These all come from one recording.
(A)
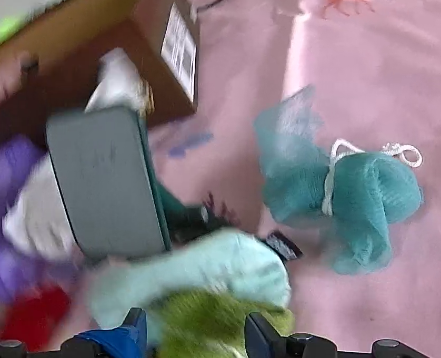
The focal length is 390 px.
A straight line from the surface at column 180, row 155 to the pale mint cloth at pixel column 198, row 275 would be 16 centimetres long.
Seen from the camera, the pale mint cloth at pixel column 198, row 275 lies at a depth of 17 centimetres.
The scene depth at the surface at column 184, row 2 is 41 centimetres.
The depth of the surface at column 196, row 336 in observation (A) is 17 centimetres.
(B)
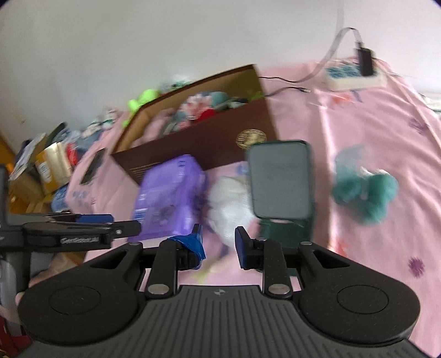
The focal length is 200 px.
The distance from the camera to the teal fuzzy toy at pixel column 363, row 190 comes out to 21 centimetres.
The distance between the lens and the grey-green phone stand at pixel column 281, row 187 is 20 centimetres.
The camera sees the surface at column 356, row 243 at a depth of 20 centimetres.
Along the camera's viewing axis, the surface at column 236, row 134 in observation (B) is 32 centimetres out.
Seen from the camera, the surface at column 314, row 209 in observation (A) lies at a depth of 21 centimetres.
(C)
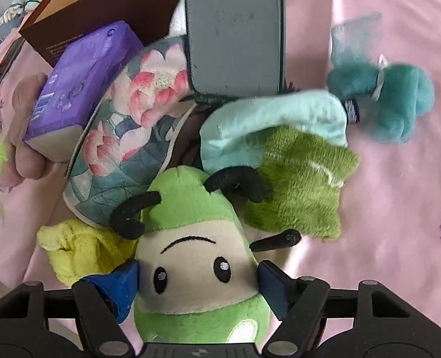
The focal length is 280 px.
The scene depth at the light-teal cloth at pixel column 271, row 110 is 16 centimetres.
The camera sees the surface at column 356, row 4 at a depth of 28 centimetres.
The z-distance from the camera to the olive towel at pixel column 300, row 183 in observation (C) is 17 centimetres.
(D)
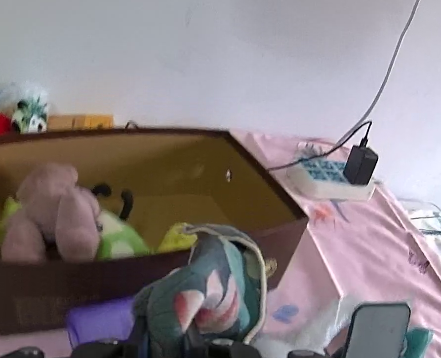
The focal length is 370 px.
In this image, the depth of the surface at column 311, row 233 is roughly 53 centimetres.
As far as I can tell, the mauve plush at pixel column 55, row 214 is 31 centimetres from the camera.
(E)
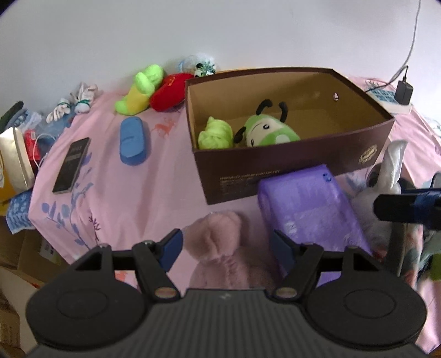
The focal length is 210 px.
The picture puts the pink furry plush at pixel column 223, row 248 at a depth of 20 centimetres.
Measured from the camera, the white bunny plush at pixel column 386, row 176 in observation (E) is 22 centimetres away.
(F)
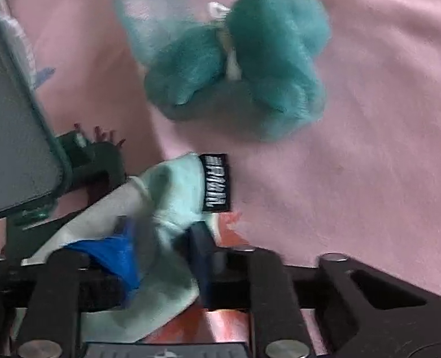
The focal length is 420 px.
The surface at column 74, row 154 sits 19 centimetres from the camera.
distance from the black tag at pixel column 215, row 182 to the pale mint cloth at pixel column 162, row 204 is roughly 2 centimetres
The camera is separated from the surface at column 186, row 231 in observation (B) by 26 centimetres.
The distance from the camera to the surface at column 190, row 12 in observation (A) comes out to 42 centimetres.
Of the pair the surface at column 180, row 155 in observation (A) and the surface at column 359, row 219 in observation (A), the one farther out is the surface at column 180, row 155 in observation (A).
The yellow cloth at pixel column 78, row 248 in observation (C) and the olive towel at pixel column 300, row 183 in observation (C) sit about 16 centimetres from each other.
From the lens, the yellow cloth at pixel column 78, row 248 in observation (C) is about 18 centimetres away.
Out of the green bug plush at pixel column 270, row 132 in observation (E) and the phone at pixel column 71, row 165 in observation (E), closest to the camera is the green bug plush.
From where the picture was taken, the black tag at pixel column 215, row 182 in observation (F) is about 14 centimetres away.
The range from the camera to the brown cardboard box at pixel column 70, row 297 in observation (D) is 27 centimetres.
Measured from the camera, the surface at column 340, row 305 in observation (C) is 8 centimetres away.
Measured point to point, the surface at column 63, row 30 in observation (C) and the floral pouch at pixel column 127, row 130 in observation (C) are 23 centimetres apart.
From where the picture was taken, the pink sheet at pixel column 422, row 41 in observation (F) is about 19 centimetres away.
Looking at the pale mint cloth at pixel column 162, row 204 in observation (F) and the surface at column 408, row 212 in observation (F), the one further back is the surface at column 408, row 212 in observation (F).
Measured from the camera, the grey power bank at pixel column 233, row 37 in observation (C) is 17 centimetres away.
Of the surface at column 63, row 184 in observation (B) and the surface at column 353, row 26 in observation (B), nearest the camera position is the surface at column 353, row 26 in observation (B).
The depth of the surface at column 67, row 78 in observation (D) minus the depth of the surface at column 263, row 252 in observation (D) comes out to 26 centimetres.
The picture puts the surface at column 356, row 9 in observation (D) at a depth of 69 centimetres.
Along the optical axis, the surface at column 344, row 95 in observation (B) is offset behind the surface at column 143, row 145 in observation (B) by 5 centimetres.
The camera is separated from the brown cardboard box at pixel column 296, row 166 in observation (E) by 25 centimetres.
